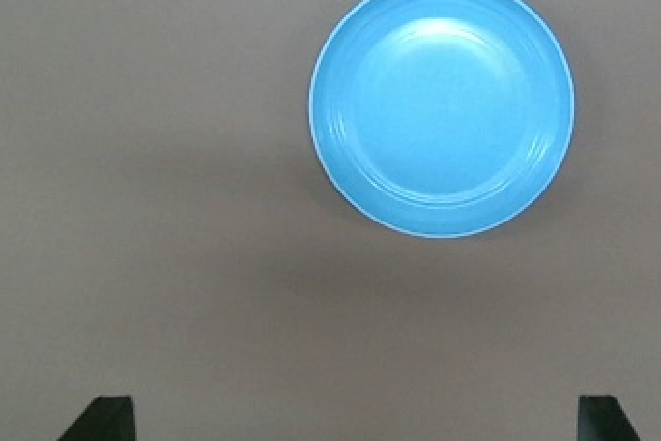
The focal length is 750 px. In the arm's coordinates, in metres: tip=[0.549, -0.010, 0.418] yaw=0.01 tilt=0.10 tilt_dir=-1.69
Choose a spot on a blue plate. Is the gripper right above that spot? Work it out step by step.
Blue plate: at (441, 86)
Spot straight below the gripper: (399, 109)
Gap right in the image ≈ 0.033 m
Gap up in the image ≈ 0.018 m
Image right, in the arm's axes = (cos(yaw), sin(yaw)) = (cos(0.01), sin(0.01)) = (1.000, 0.010)
Image up, in the arm's axes = (-sin(yaw), cos(yaw)) = (-0.010, 1.000)
Move = gap right × image right + gap up × image up = 0.033 × (1.000, 0.010) + 0.018 × (-0.010, 1.000) = (0.033, 0.018) m
Goal = tip + move = (0.549, -0.010) + (0.033, 0.018) = (0.582, 0.008) m
Length of the move = √(0.033² + 0.018²) = 0.038 m
Lined up (within 0.02 m)? 0.038 ≥ 0.02, so no
